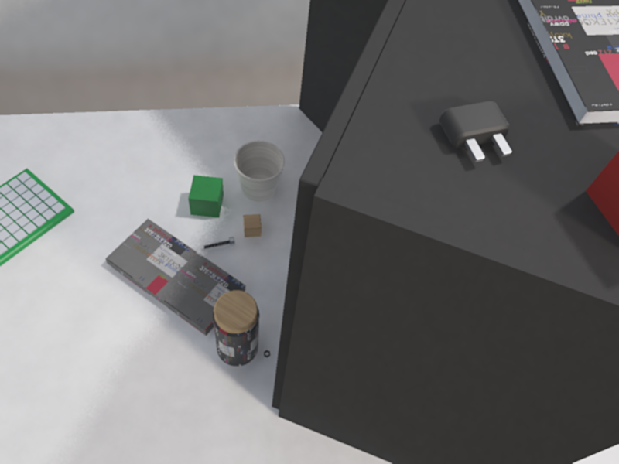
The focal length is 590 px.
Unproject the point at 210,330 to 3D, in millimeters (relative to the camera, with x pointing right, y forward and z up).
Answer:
(-158, 946, -158)

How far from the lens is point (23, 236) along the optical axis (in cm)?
98.7

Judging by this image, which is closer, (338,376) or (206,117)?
(338,376)

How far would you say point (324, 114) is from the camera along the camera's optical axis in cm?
114.1

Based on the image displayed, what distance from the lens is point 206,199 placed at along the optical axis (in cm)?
101.7

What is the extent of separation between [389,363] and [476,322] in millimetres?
144

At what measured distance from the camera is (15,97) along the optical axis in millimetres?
1244

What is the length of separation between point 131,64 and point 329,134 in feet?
2.98

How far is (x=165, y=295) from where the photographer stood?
94.9 centimetres

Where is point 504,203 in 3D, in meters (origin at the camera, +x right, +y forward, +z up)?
(0.136, 0.410, 0.020)

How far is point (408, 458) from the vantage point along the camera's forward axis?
81.3 cm

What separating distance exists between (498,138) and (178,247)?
681 mm

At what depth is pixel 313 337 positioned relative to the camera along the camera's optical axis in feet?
1.95

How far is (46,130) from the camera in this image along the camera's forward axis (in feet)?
3.71

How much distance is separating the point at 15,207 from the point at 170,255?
287 millimetres

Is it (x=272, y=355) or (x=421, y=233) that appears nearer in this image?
(x=421, y=233)

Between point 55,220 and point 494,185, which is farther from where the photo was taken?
point 55,220
